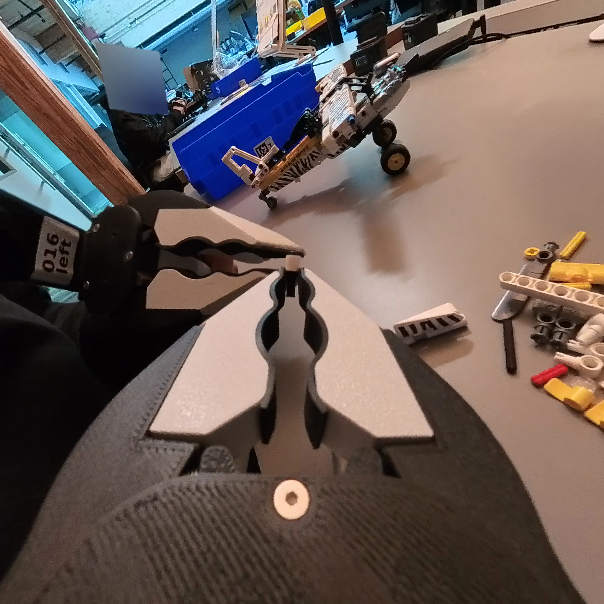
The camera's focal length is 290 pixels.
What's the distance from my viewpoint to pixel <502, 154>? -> 27.5 cm.
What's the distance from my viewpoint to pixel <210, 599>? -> 4.0 cm.
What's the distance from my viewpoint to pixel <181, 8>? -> 484.9 cm.
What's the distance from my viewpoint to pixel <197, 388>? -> 7.4 cm.
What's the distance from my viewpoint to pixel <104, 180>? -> 163.8 cm.
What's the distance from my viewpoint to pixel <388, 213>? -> 29.2 cm.
